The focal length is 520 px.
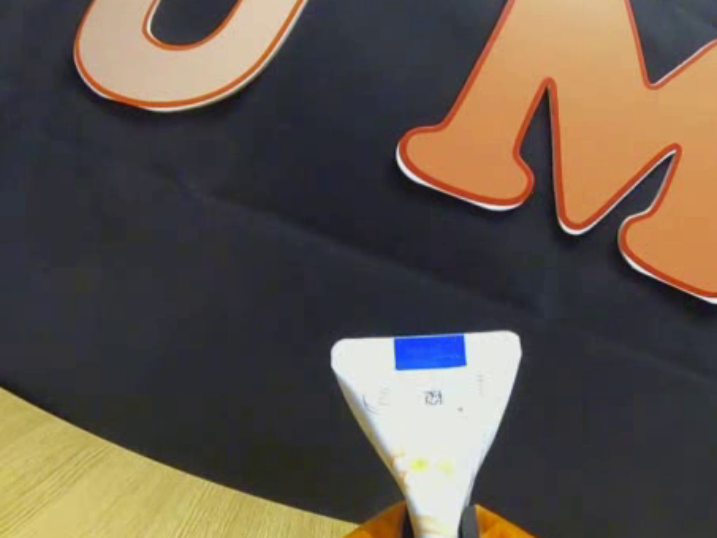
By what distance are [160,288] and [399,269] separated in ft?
0.761

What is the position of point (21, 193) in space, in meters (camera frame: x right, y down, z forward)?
(-0.380, -0.098, 0.470)

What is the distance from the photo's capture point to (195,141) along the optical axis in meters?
0.447

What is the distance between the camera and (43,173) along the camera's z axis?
1.523 ft

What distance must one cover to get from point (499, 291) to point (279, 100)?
28.2 centimetres

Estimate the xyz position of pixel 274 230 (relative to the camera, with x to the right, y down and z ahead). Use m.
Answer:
(-0.076, -0.040, 0.451)

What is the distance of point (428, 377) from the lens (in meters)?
0.134

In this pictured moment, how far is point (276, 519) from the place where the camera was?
475 millimetres

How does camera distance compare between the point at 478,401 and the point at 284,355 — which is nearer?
the point at 478,401

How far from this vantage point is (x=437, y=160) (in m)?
0.429

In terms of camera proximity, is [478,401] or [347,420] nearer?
[478,401]

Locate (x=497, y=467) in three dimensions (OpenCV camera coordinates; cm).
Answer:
(13.8, 23.2, 46.7)

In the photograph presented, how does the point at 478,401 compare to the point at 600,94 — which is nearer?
the point at 478,401

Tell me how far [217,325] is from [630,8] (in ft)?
1.789

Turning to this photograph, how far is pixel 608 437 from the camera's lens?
1.486 ft

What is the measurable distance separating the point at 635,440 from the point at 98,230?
612mm

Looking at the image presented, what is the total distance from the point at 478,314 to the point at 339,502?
0.903 feet

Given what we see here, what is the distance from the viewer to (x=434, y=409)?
0.129m

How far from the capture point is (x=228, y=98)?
43.9 centimetres

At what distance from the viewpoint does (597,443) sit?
1.493ft

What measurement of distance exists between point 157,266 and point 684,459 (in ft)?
2.018
